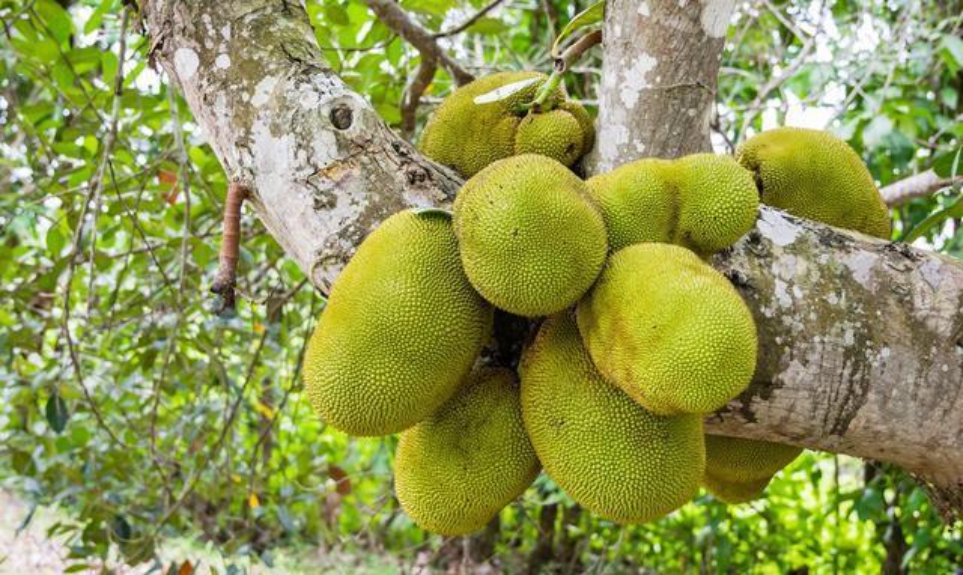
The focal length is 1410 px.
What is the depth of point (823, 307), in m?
2.040
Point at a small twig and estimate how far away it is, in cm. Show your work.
Position in the image: (229, 249)
Edge pixels: (220, 315), (236, 182)
Size in the image = √((236 − 220)² + (315 − 182)²) = 134 px
Physical size ≈ 19.7 cm
Depth = focal length × physical size ÷ size in the image = 1410 × 19.7 ÷ 134 = 207.3 cm
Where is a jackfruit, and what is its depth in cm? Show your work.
Position in the image: (396, 328)
Edge pixels: (349, 432), (447, 216)
Size in the image = √((447 − 349)² + (432 − 216)²) = 237 px
Physical size ≈ 33.1 cm
Depth = focal length × physical size ÷ size in the image = 1410 × 33.1 ÷ 237 = 196.9 cm
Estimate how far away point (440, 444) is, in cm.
210.3
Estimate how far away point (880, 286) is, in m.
2.072
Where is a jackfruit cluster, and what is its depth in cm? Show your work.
Position in the image: (589, 336)
Edge pixels: (322, 417), (873, 209)
Size in the image = √((873 − 322)² + (417 − 209)²) = 589 px
Physical size ≈ 82.5 cm
Depth = focal length × physical size ÷ size in the image = 1410 × 82.5 ÷ 589 = 197.5 cm
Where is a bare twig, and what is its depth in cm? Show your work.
Position in the image: (74, 261)
Edge pixels: (107, 435), (125, 11)
Size in the image = √((125 − 107)² + (435 − 11)²) = 424 px
Physical size ≈ 96.1 cm
Depth = focal length × physical size ÷ size in the image = 1410 × 96.1 ÷ 424 = 319.6 cm
